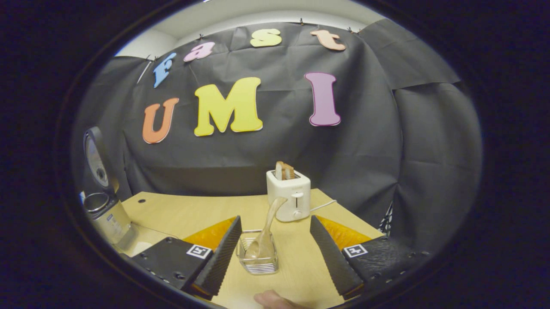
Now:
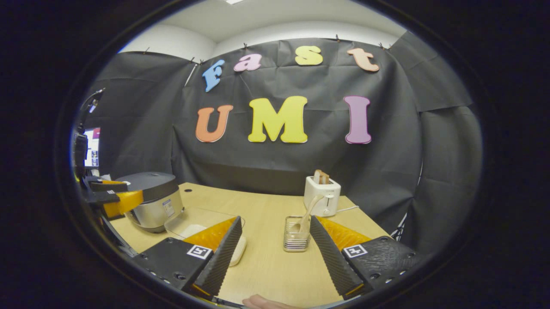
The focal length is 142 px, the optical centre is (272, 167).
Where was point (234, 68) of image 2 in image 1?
[184, 58]
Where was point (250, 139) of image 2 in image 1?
[196, 133]
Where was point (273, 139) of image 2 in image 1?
[222, 129]
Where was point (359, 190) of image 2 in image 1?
[332, 180]
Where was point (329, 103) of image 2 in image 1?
[288, 82]
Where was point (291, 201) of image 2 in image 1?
[253, 203]
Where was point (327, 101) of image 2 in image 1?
[285, 81]
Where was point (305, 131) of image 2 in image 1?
[259, 117]
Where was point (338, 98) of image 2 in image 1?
[298, 77]
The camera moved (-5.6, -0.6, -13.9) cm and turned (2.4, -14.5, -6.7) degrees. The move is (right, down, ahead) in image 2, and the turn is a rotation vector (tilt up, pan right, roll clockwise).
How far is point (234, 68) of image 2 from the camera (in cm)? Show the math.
Match in image 1: (184, 58)
Lens distortion: too large to triangulate
Depth ~ 87.0 cm
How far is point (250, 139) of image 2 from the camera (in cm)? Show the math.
Match in image 1: (196, 133)
Lens distortion: too large to triangulate
Depth ~ 87.0 cm
